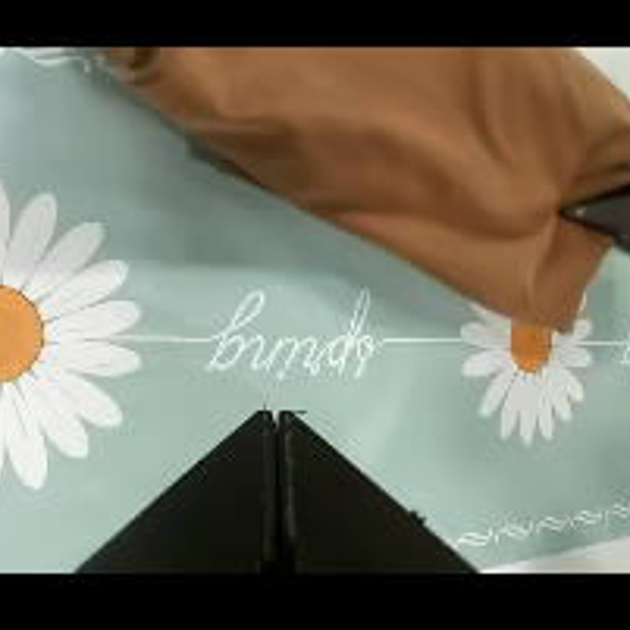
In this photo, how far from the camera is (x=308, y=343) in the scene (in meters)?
0.376

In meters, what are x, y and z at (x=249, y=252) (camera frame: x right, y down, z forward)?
(-0.031, -0.030, 0.358)

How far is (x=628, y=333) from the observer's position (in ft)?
1.748

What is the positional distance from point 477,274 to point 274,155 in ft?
0.459

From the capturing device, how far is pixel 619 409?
0.525 meters

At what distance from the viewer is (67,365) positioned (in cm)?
30.5

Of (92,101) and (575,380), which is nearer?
(92,101)

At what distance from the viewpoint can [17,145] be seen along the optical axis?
296 millimetres

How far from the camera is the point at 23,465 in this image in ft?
0.965

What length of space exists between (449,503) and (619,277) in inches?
8.34

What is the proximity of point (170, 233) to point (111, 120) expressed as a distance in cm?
5.4

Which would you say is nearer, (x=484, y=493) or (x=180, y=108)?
(x=180, y=108)

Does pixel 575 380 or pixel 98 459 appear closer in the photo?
pixel 98 459

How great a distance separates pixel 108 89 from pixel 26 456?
157mm

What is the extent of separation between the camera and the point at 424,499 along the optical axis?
0.419 m

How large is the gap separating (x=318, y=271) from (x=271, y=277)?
28 millimetres

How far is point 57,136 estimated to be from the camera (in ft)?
1.003

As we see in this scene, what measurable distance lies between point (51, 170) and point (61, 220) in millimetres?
21

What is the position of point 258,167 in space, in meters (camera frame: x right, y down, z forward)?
(-0.026, -0.068, 0.349)

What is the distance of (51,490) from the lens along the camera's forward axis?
30.1 cm

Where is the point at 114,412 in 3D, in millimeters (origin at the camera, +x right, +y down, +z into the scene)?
(-85, 41, 317)
